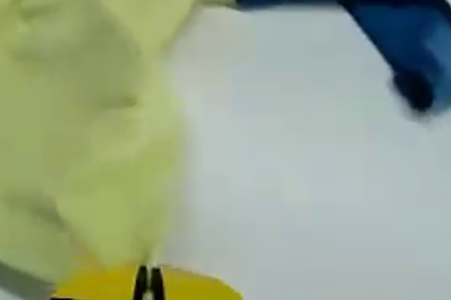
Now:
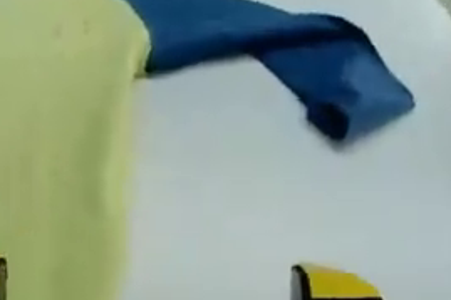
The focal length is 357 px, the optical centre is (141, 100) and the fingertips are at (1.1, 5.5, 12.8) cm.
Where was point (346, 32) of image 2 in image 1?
[432, 0]
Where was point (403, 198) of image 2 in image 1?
out of view
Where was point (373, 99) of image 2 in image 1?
out of view
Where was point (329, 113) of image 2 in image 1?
[413, 79]
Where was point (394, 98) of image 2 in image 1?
out of view
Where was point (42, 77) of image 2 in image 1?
out of view
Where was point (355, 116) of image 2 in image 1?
[438, 88]
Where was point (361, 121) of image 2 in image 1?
[443, 94]
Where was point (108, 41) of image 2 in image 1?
out of view
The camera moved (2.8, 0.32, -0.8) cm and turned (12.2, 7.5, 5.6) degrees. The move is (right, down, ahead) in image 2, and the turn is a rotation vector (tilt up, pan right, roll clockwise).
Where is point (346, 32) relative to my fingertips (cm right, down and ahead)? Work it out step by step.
Match in image 1: (432, 0)
Lens distortion: too large to triangulate
Depth ≈ 27.4 cm
Right of the camera ≈ 18.1 cm
Down from the camera ≈ -6.1 cm
Offset = (right, down, depth) − fingertips = (18.1, -6.1, 27.4) − (1.1, 5.5, 12.8) = (17.0, -11.6, 14.6) cm
Between the fingers? no
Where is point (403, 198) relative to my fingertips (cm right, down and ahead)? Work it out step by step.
Match in image 1: out of view, so can't triangulate
Depth ≈ 17.2 cm
Right of the camera ≈ 16.3 cm
Down from the camera ≈ 6.1 cm
Offset = (right, down, depth) − fingertips = (16.3, 6.1, 17.2) − (1.1, 5.5, 12.8) = (15.2, 0.6, 4.4) cm
Between the fingers? no
